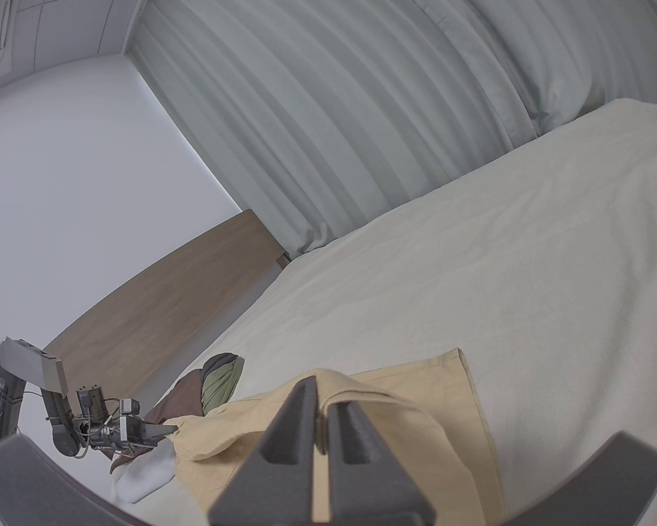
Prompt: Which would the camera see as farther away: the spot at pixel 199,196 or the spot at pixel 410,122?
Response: The spot at pixel 199,196.

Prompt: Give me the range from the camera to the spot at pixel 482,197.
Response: That's 19.8 inches.

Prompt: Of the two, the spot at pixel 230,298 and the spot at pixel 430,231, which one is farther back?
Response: It's the spot at pixel 230,298.

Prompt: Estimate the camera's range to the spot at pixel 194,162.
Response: That's 49.9 inches.

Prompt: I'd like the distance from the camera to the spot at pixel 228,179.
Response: Close to 49.7 inches.

